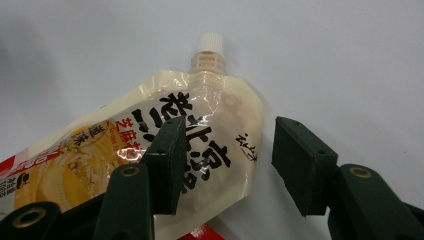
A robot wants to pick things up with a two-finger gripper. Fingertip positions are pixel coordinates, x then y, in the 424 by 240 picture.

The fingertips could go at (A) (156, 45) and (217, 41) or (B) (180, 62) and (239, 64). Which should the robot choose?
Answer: B

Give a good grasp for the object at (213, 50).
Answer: [[174, 65], [243, 62]]

